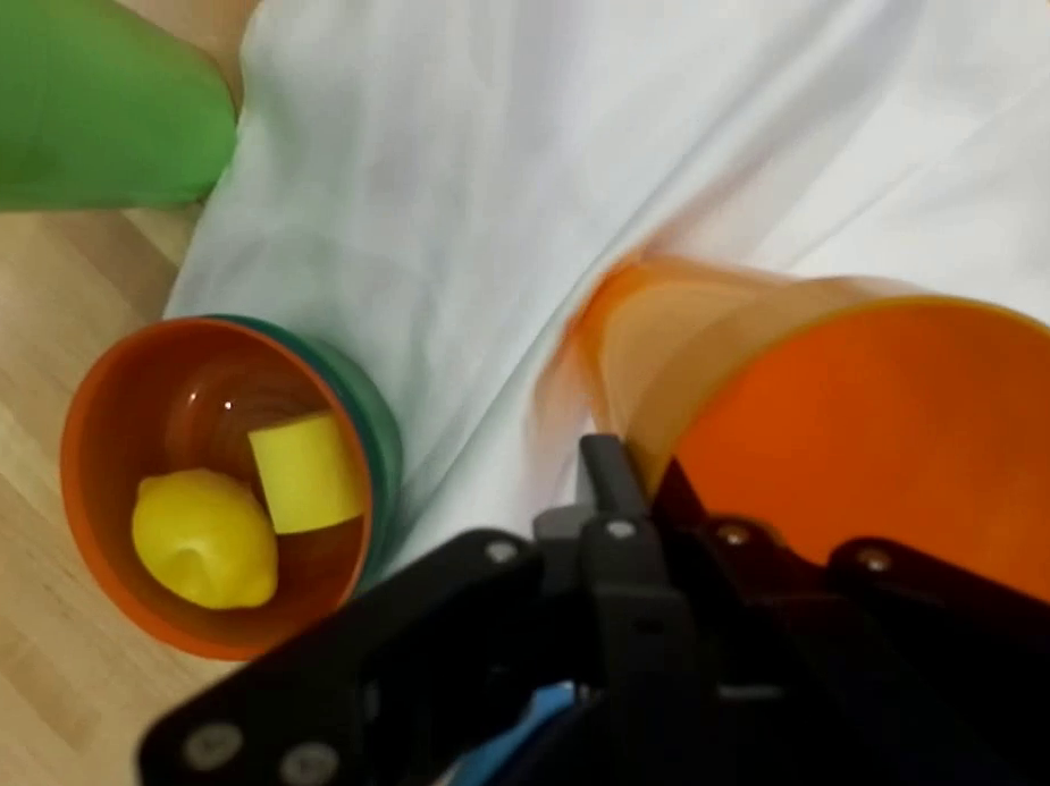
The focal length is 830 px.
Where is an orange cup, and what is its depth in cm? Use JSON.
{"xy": [904, 444], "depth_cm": 18.8}
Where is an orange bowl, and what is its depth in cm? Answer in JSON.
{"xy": [204, 403], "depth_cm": 33.4}
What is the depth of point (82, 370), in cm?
35.9
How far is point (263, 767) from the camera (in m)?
0.081
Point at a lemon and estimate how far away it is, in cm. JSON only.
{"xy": [204, 540], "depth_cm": 29.2}
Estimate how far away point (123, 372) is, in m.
0.297
